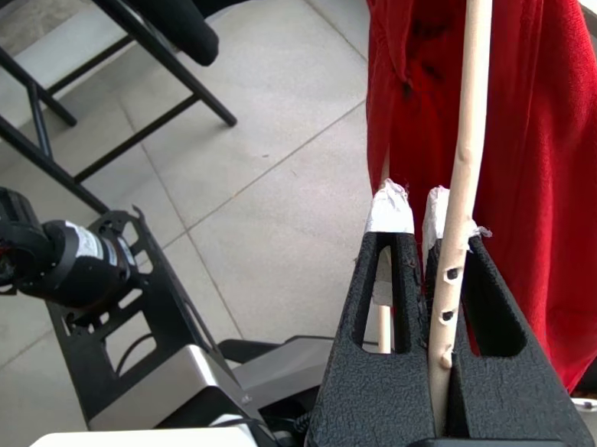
Query: How far is pixel (63, 64) to pixel (259, 375) in feet? No need to be exact. Number only.
Result: 4
Query: How far is pixel (216, 130) from where the picture was taken in feet? No need to be exact. Number only.
Result: 5
Query: Tell me if pixel (340, 210) is farther away than pixel (168, 202).
Result: no
Query: Would you say pixel (259, 375) or pixel (225, 113) is farther from the camera?
Result: pixel (225, 113)
Query: Range to pixel (63, 64) in feet? No need to be exact. Number only.
Result: 5
Query: Compute the norm of the vector from pixel (288, 342) to pixel (168, 202). Give it in feet. No need to be exact. Number only.
Result: 2
